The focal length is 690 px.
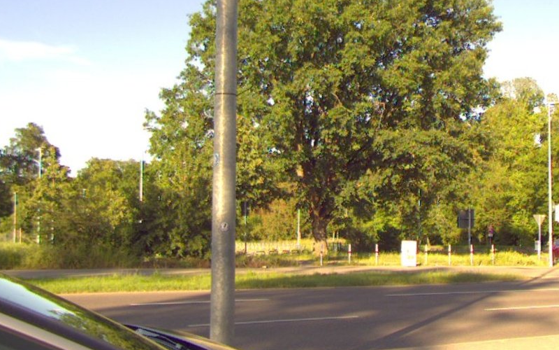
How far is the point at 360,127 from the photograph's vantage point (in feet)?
134

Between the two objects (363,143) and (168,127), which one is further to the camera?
(363,143)

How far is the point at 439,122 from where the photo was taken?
3775 cm

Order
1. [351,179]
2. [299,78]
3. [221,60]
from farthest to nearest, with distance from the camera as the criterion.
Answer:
[351,179] > [299,78] > [221,60]

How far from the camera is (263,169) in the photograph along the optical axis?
3649cm

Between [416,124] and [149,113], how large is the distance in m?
17.0

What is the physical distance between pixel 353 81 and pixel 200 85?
10.9 m

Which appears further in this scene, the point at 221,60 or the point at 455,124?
the point at 455,124

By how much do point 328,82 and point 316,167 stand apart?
8.93 metres

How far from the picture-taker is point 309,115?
44.4 metres

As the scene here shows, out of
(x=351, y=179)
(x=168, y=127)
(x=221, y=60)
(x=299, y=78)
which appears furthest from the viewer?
(x=351, y=179)

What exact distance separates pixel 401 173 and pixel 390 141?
31.0 ft

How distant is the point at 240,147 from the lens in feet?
98.8

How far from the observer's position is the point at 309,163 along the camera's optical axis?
1797 inches

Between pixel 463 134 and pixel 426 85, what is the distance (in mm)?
3567

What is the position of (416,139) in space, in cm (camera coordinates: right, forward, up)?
(764, 3796, 189)

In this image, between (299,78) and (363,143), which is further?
(363,143)

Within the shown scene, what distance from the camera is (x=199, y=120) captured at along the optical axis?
41085 millimetres

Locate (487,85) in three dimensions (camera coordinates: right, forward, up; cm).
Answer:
(1274, 4185, 526)

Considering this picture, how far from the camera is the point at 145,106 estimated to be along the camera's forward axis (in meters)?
44.9

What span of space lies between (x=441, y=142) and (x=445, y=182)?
231cm

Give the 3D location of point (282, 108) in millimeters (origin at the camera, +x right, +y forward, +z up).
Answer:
(196, 36165, 3295)

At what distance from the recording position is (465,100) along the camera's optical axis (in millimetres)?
39408
